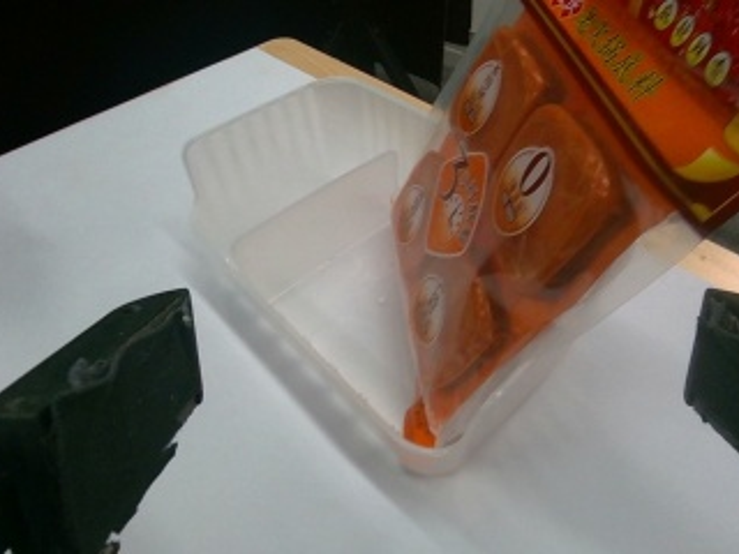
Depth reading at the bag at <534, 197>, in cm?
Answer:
~18.9 cm
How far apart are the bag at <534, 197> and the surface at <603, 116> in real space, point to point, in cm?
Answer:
~3.8 cm
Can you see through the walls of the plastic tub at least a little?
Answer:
Yes, its plastic is translucent.
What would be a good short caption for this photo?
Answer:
Orange food packet leaning in a clear tub
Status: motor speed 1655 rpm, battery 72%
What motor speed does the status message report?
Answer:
1655 rpm
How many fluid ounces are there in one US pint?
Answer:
There are 16 US fluid ounces in one US pint.
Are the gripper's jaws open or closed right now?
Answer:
Open, with a wide gap
